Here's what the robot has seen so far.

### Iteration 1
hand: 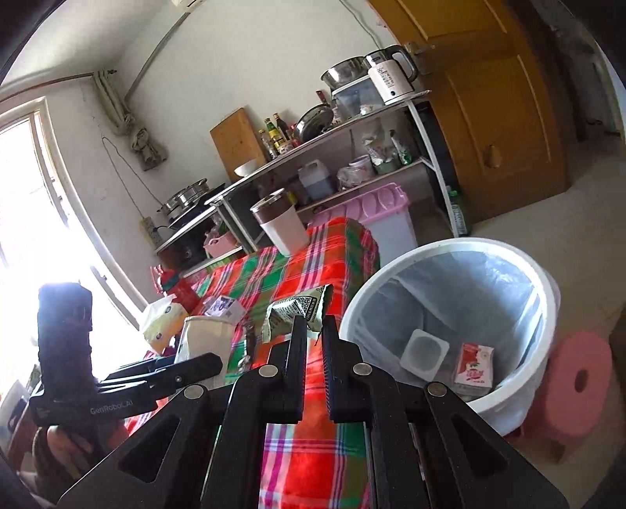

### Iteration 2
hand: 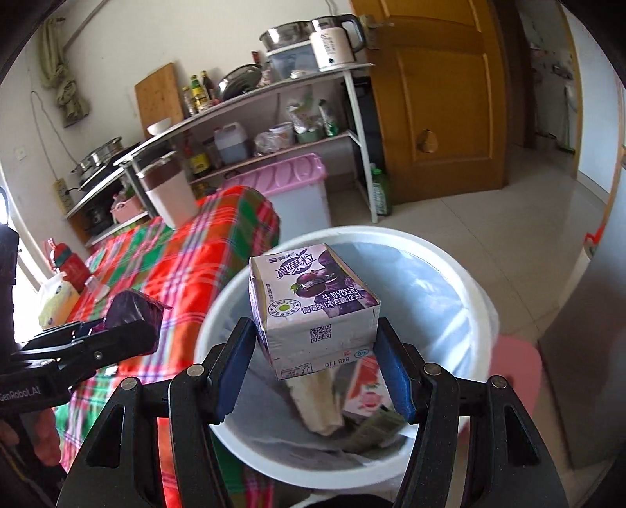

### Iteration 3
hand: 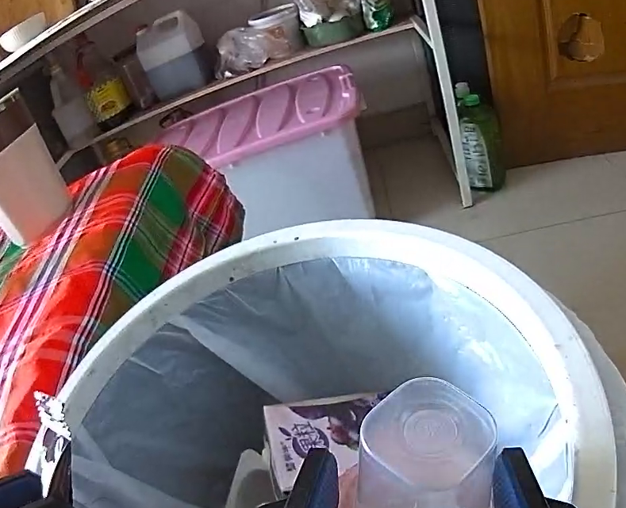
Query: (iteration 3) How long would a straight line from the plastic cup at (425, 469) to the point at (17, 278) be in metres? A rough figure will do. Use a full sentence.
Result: The distance separating the plastic cup at (425, 469) and the point at (17, 278) is roughly 0.39 metres.
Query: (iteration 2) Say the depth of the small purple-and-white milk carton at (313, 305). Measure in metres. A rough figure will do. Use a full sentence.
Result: The z-distance from the camera to the small purple-and-white milk carton at (313, 305) is 0.10 metres.
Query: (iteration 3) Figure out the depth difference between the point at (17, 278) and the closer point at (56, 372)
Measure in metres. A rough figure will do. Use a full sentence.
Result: The depth of the point at (17, 278) exceeds that of the point at (56, 372) by 0.12 metres.
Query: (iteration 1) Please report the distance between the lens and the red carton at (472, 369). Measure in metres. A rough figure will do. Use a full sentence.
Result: Along the camera's viewing axis, the red carton at (472, 369) is 0.22 metres out.
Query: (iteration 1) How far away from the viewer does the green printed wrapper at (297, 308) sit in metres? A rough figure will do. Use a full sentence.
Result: The picture puts the green printed wrapper at (297, 308) at a depth of 0.14 metres.
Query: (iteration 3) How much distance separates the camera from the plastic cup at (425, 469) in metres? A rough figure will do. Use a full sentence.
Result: The depth at the plastic cup at (425, 469) is 0.10 metres.
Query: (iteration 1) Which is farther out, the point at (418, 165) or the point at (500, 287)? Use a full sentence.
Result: When the point at (418, 165) and the point at (500, 287) are compared by camera distance, the farther is the point at (418, 165).
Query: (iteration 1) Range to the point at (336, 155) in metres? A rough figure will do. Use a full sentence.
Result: The point at (336, 155) appears at a camera distance of 1.34 metres.
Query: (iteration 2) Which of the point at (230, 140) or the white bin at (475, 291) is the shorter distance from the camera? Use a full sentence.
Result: Between the point at (230, 140) and the white bin at (475, 291), the one that comes first in depth is the white bin at (475, 291).
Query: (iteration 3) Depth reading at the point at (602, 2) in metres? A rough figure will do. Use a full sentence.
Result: The depth of the point at (602, 2) is 0.86 metres.
